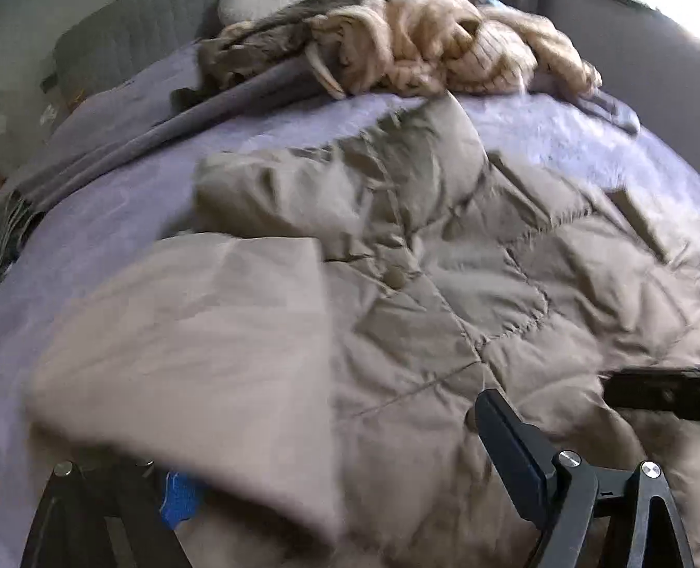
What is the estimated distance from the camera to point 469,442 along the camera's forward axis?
125 mm

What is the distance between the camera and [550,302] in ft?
0.545

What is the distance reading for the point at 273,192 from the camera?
189 millimetres

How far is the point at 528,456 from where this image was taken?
0.068m

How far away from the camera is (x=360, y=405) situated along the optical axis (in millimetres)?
145

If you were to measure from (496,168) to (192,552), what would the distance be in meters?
0.309

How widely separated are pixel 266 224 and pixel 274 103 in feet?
1.155

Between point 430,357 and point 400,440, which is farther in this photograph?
point 430,357

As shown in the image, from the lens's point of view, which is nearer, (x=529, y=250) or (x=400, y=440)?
(x=400, y=440)

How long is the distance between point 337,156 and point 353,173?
2.1 centimetres

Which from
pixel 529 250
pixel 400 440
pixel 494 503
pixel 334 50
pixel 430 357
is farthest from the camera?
pixel 334 50

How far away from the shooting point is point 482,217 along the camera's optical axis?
20.7 centimetres

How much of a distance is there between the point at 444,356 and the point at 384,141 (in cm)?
16.0

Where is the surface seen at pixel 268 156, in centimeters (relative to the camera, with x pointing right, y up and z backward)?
(-6.0, 9.5, -21.9)

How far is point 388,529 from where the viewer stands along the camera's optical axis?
0.103 meters

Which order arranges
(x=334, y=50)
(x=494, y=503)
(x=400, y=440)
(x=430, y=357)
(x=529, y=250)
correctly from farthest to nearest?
(x=334, y=50), (x=529, y=250), (x=430, y=357), (x=400, y=440), (x=494, y=503)

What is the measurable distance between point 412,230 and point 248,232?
0.348ft

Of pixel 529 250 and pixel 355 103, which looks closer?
pixel 529 250

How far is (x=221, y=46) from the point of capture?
1.115ft

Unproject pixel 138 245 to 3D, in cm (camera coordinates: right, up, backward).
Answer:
(-20.2, 4.0, -25.8)

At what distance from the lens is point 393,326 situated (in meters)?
0.171

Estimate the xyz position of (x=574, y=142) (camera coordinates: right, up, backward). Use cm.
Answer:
(28.7, 18.8, -31.1)

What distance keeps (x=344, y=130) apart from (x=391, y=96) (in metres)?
0.146
